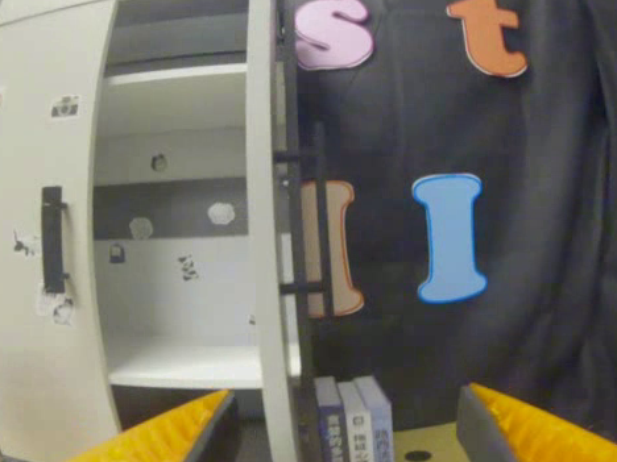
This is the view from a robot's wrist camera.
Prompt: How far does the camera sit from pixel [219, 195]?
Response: Approximately 78.5 cm

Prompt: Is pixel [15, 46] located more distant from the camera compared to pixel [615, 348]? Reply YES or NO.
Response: NO

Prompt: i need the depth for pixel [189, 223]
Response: Approximately 78.4 cm

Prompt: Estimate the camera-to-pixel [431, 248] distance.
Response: Approximately 84.1 cm

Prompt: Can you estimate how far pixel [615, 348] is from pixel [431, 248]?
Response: Approximately 54.0 cm

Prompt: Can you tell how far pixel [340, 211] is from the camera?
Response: Approximately 84.1 cm

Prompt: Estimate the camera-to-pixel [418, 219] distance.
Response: Approximately 84.0 cm

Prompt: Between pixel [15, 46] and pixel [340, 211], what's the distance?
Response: Approximately 70.2 cm

